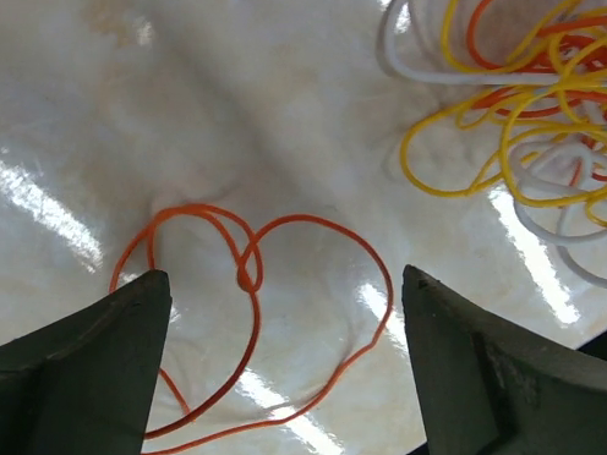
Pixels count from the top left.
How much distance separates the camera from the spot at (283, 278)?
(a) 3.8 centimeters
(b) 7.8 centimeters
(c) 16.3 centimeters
c
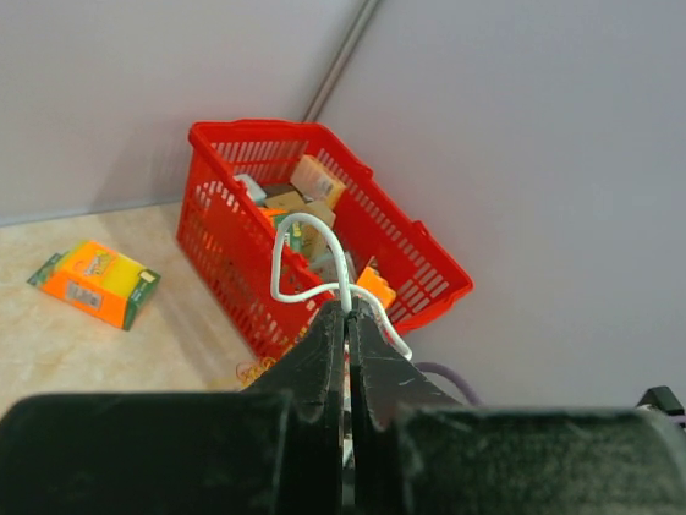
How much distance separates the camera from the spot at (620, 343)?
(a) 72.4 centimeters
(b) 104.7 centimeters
a
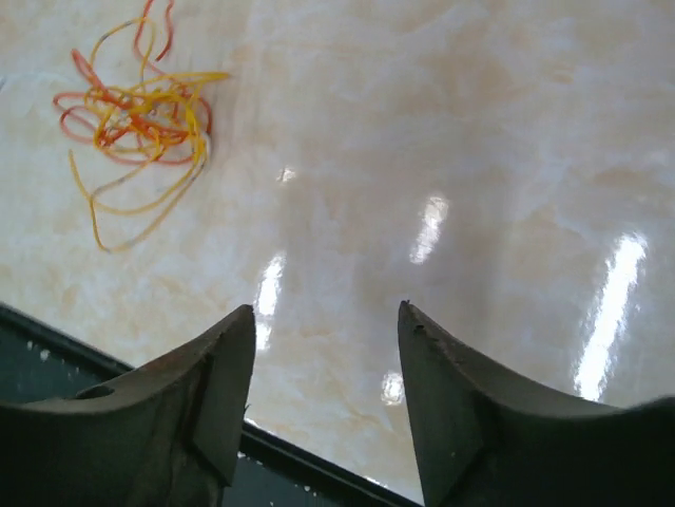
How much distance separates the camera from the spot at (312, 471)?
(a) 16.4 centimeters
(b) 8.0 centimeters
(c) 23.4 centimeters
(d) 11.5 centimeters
c
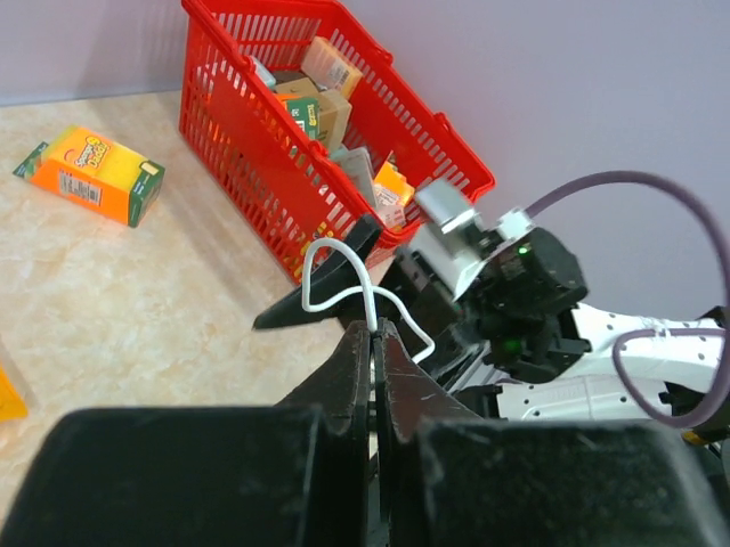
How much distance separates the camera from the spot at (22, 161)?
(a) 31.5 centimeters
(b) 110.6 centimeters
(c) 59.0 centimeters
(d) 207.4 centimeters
c
